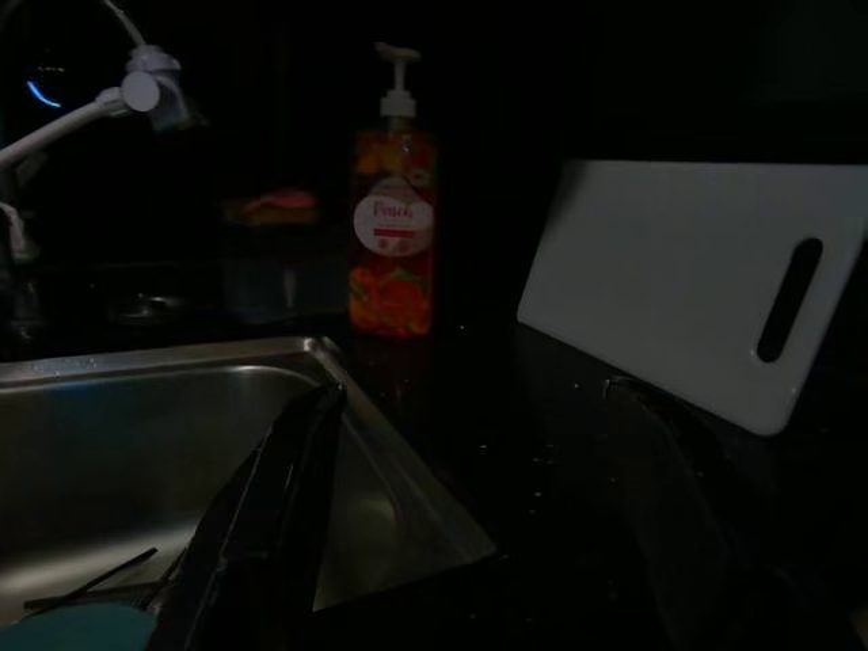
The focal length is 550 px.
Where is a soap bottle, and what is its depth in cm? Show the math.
Position in the image: (396, 156)
Opposite edges: (389, 335), (399, 47)
Size in pixels = √((399 − 389)² + (335 − 47)²) = 288 px
Real size ≈ 27.3 cm
Distance = focal length × real size / size in pixels = 550 × 27.3 / 288 = 52.1 cm
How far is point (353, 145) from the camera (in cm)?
52.6
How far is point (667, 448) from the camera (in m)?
0.082
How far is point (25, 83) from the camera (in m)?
0.508
